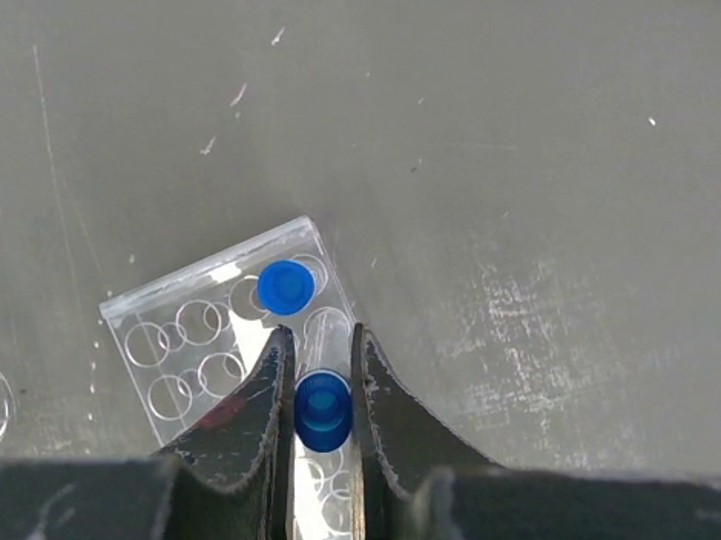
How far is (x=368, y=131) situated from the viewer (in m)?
0.230

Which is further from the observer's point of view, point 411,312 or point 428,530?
point 411,312

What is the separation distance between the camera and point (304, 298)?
137mm

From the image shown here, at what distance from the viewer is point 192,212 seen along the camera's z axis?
230 mm

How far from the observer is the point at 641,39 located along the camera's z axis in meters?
0.230

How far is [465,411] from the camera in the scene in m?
0.230

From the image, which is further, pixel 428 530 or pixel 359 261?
pixel 359 261

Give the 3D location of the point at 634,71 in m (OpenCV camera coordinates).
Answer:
(0.105, -0.076, 0.230)

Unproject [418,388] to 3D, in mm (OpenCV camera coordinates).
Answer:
(22, 45, 230)

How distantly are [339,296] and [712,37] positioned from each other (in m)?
0.174

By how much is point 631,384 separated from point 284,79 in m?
0.176

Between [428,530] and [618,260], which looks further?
[618,260]

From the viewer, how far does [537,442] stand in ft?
0.756

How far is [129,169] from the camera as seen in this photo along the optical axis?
0.230 m

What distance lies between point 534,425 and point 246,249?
0.128 metres

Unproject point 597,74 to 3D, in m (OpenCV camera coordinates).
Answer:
(0.091, -0.075, 0.230)

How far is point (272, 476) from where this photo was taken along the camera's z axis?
0.219 ft

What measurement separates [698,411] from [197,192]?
0.685 feet

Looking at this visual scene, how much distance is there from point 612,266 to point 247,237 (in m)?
0.140

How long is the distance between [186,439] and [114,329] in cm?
16.3

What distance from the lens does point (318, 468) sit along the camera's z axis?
0.244 ft
